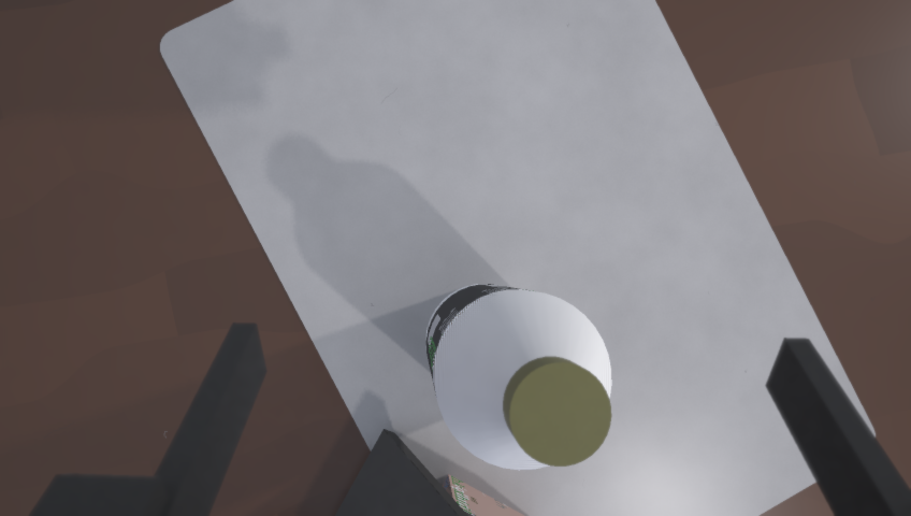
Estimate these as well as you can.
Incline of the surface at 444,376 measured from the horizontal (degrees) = 61
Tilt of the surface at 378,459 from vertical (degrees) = 29
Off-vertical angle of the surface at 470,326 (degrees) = 29
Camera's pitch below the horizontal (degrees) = 85
